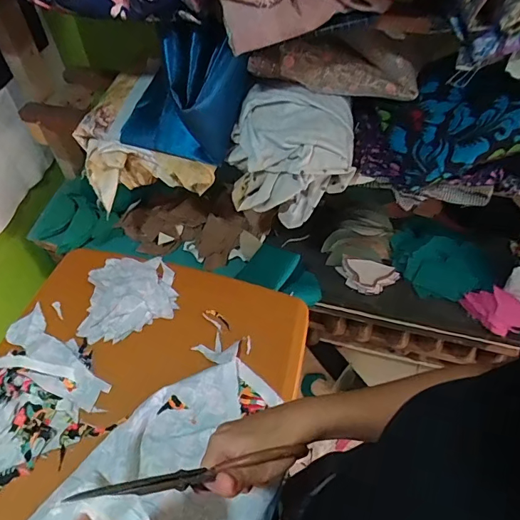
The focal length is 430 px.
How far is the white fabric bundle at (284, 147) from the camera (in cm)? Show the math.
Edge pixels: (291, 84), (291, 229)
Physical span ≈ 23.3 cm
Span in pixels = 229 − 84 = 145 px
Depth = focal length × physical span / span in pixels = 430 × 23.3 / 145 = 69.1 cm
